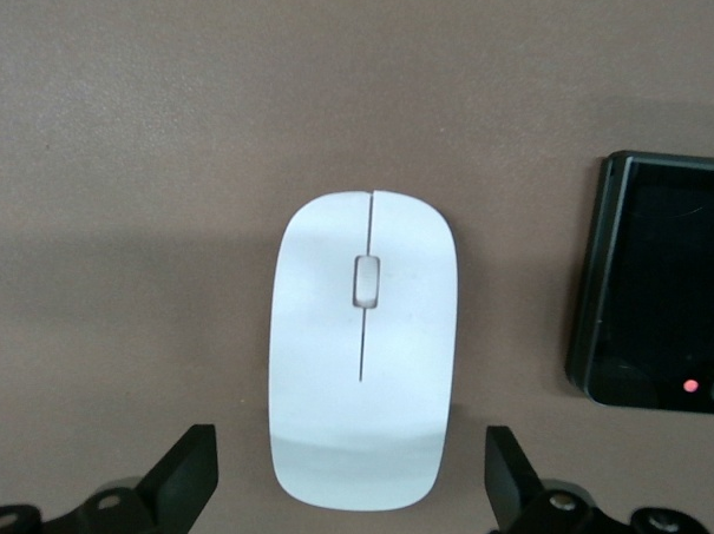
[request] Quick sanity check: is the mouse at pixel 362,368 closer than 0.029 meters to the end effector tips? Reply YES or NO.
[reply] NO
